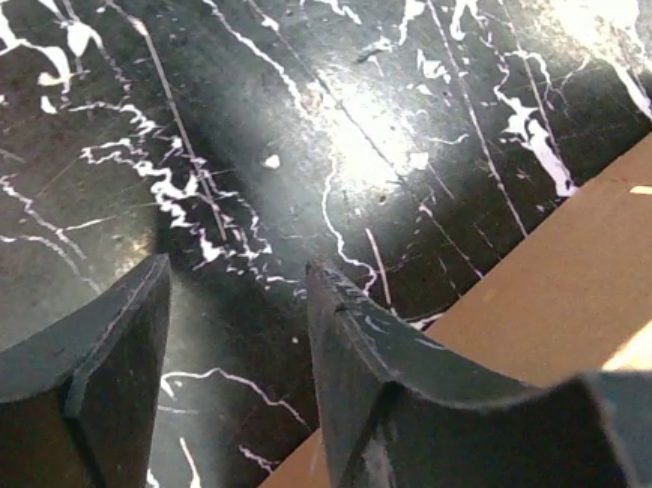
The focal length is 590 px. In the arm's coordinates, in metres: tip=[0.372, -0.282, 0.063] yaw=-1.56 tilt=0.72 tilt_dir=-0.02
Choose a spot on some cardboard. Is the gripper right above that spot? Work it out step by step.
Cardboard: at (613, 287)
Spot straight below the gripper: (233, 228)
Error right in the picture ≈ 0.087 m
Error up in the picture ≈ 0.000 m
Picture right, in the arm's axes = (cos(yaw), sin(yaw)) = (cos(-1.56), sin(-1.56)) = (0.011, -1.000)
Picture up, in the arm's axes = (-sin(yaw), cos(yaw)) = (1.000, 0.011)
Move = error right · picture right + error up · picture up = 0.087 · (0.011, -1.000) + 0.000 · (1.000, 0.011) = (0.001, -0.087) m
Target = tip + move = (0.372, -0.282) + (0.001, -0.087) = (0.373, -0.369) m
Distance to move = √(0.001² + (-0.087)²) = 0.087 m
Lined up (within 0.02 m)? 0.087 ≥ 0.02, so no
